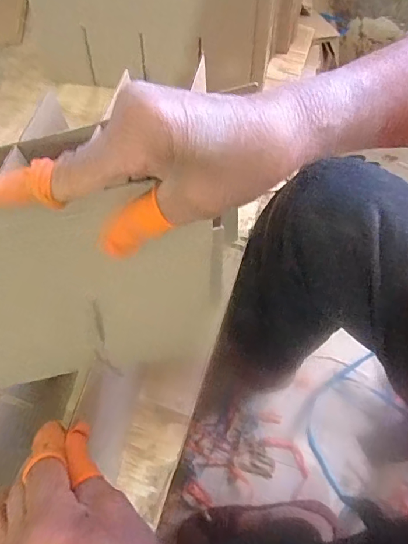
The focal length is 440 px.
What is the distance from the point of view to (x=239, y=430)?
805 mm

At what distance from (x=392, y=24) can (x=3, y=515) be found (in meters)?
1.10

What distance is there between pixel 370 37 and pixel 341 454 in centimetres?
89.6

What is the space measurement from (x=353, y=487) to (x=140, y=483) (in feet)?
1.52

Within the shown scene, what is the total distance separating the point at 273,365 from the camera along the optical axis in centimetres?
62.8

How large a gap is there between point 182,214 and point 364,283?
279 millimetres

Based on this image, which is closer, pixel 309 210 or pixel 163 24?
pixel 309 210

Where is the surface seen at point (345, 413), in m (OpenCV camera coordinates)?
(0.251, 0.246, 0.807)

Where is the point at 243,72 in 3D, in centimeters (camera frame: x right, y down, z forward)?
(6.0, -30.5, 63.9)

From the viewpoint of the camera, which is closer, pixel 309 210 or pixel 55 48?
pixel 309 210

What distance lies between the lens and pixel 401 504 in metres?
0.74

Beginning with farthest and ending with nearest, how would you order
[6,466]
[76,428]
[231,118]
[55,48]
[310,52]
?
[310,52] → [55,48] → [6,466] → [76,428] → [231,118]

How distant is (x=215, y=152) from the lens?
0.19 m

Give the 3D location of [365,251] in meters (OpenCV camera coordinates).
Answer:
(0.149, -0.021, 0.403)

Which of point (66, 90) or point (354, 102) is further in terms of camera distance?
point (66, 90)

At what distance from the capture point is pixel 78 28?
58.7 cm

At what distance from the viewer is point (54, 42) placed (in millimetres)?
621

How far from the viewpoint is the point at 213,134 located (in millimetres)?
184

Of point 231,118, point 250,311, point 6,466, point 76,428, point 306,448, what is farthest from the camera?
point 306,448

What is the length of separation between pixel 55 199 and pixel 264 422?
0.70 metres

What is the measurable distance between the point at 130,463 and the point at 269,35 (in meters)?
0.56

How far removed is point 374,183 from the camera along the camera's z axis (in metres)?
0.39

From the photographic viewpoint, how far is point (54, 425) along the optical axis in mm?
310
